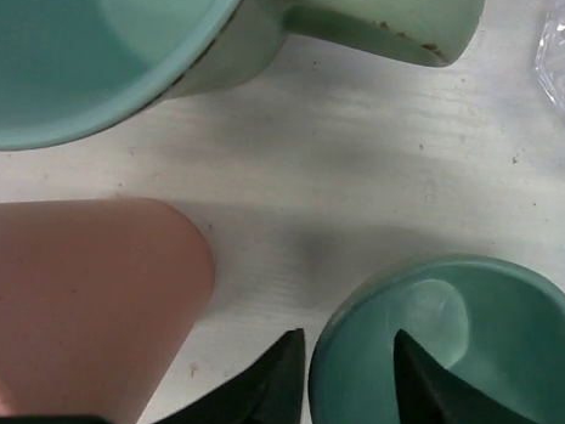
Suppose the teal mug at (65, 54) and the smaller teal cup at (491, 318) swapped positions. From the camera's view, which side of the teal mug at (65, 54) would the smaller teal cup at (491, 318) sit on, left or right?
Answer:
left
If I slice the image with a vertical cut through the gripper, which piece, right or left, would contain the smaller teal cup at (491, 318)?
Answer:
right
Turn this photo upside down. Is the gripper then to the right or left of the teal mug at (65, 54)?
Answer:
left
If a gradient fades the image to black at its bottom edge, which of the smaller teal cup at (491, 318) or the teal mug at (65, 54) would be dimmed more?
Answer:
the smaller teal cup
